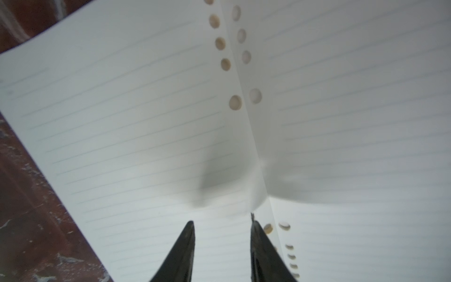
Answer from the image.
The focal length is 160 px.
Q: How far past the fingertips, in the pointing direction, is the page at column 118, row 88? Roughly is fine. Don't use digits.
A: three centimetres
Q: How far do I shift left or right to line up with the page at column 118, row 88? Roughly is fine. Don't use digits.
A: six centimetres to the left
Q: I want to touch the notebook at column 207, row 112. How should I move, in my own frame? Roughly is fine. Don't use digits.
A: one centimetre to the left, six centimetres up, three centimetres forward
Q: in gripper frame, up/down to the page at column 118, row 88? Roughly is fine. Don't use digits.
A: seven centimetres up
